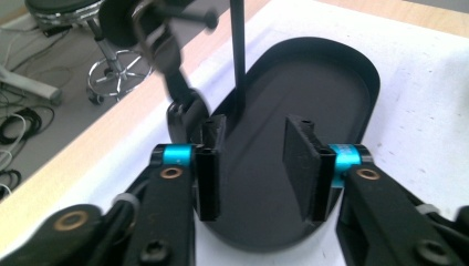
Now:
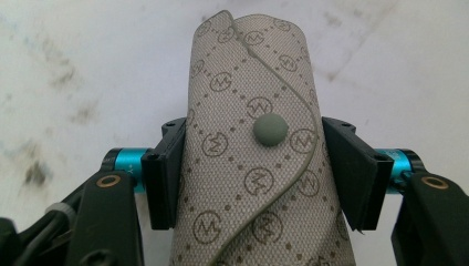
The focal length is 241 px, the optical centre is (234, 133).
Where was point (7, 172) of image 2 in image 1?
out of view
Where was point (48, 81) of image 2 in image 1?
out of view
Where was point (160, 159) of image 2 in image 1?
on the gripper
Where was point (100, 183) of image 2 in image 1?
on the gripper
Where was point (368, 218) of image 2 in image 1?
on the gripper
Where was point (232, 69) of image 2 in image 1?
out of view
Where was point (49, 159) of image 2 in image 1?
out of view
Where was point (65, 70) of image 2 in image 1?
out of view
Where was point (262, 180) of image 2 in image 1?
out of view
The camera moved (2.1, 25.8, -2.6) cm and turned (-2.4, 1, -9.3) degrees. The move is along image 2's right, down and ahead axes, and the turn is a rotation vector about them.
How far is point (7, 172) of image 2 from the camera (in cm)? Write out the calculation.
Same point in image 1: out of view, so can't triangulate
Depth by eye ≈ 13.1 cm
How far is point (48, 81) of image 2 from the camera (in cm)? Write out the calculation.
Same point in image 1: out of view, so can't triangulate
Depth by eye ≈ 16.6 cm
